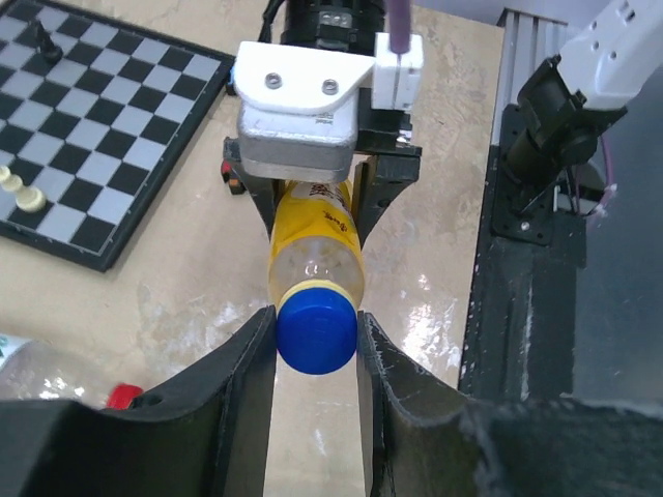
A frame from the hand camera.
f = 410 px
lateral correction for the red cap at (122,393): left
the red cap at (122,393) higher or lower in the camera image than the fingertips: lower
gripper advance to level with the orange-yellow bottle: 0.028m
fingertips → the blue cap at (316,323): 0.006m
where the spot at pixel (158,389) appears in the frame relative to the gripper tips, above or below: below
